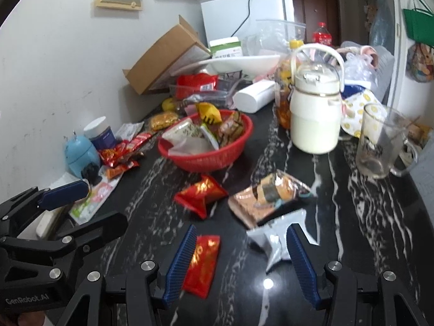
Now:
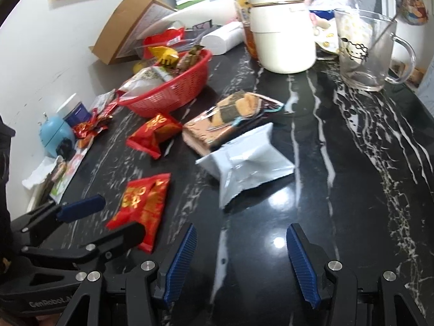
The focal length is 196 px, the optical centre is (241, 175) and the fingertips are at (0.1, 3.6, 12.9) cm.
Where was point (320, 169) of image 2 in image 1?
[334, 246]
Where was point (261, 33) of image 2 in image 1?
[300, 117]
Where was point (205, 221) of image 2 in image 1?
[252, 278]
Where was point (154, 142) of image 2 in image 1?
[203, 204]
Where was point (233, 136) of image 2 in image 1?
[275, 216]
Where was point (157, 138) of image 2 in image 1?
[206, 201]
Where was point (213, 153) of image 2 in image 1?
[262, 230]
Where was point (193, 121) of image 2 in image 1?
[243, 196]
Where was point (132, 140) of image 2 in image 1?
[181, 197]
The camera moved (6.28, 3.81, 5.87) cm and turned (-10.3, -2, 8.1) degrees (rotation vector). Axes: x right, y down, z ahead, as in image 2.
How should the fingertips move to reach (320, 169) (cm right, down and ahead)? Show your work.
Same point in image 1: (334, 246)
Lens distortion: too large to triangulate
Depth ≈ 16.1 cm
Right of the camera ≈ 6.9 cm
Down from the camera ≈ -0.5 cm
From the fingertips = (right, down, depth) − fingertips = (6.9, -0.5, 16.1) − (0.1, 3.6, 12.9) = (6.8, -4.1, 3.2) cm
Is that point where the fingertips would close? no
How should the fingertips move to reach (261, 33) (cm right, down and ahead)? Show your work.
Same point in image 1: (300, 117)
Lens distortion: significant, but it mostly cancels in the depth
Corrected for the turn = (300, 117) rotated by (10.3, 2, -8.1) degrees = (300, 66)
Disparity in x = 300 − 261 = 39 px
Pixels from centre = 300 − 241 = 59 px
Depth = (focal length × move right − pixels from centre × move ahead) ÷ disparity = (196 × 6.28 − 59 × 5.87) ÷ 39 = (1230.88 − 346.33) ÷ 39 = 884.55 ÷ 39 = 22.7 cm
Right of the camera ≈ 2.8 cm
Down from the camera ≈ -20.4 cm
From the fingertips = (right, down, depth) − fingertips = (2.8, -20.4, 22.7) − (0.1, 3.6, 12.9) = (2.7, -24.0, 9.8) cm
Is that point where the fingertips would close? no
